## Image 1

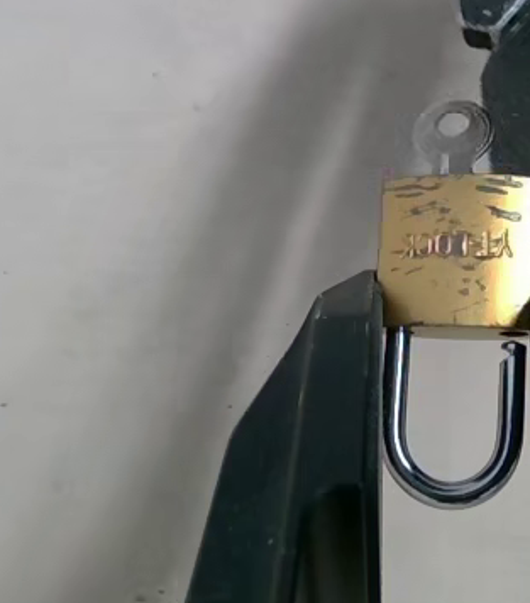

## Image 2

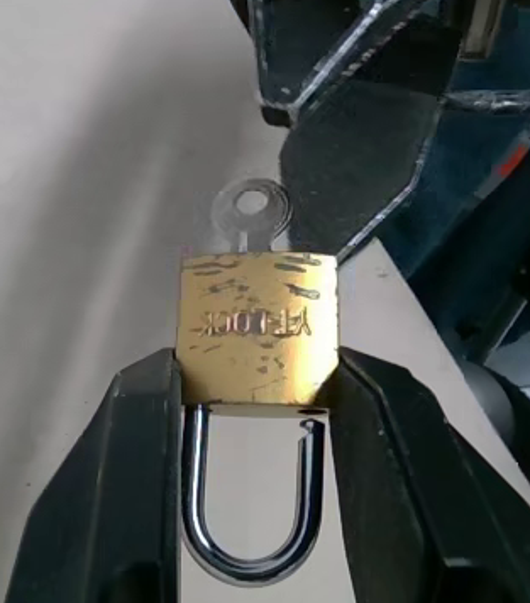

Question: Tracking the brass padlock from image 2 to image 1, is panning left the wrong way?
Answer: yes

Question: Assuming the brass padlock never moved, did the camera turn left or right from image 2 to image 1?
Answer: left

